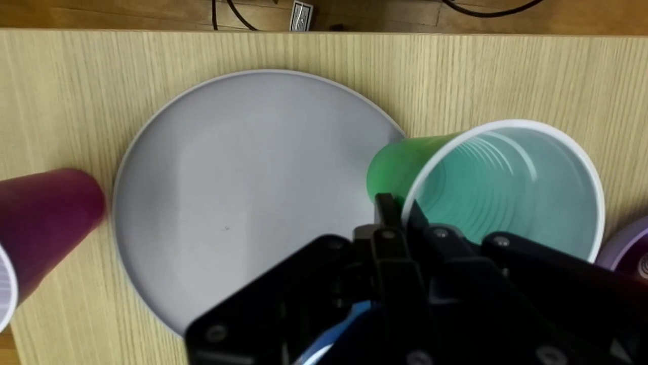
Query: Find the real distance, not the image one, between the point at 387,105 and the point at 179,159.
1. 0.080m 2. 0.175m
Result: 2
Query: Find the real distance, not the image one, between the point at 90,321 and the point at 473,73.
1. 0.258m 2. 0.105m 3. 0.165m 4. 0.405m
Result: 4
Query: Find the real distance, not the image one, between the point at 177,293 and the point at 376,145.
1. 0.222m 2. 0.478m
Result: 1
